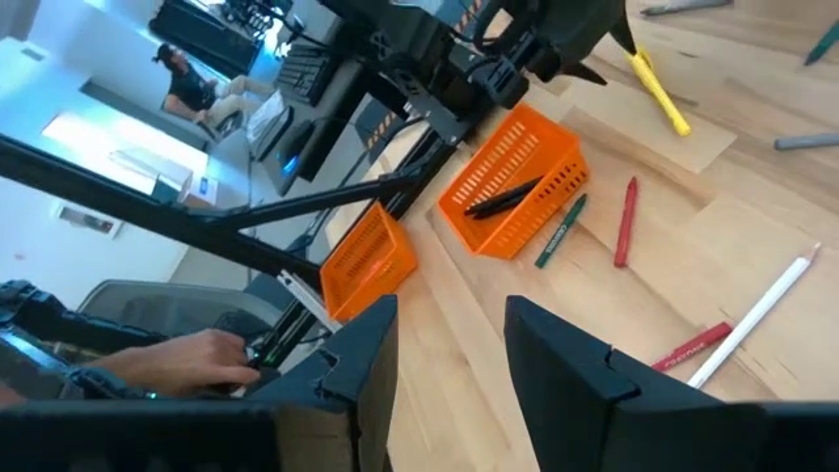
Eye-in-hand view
[request] Using the usual image convention with the origin at the top-left corner, which has a smaller row index: the grey pen located at (819,139) or the red stick located at (715,334)?
[reply] the grey pen
[request] Stitching this image onto the right end of a panorama, would the red stick located at (715,334) sit nearer the stitch line than the far edge?
[reply] no
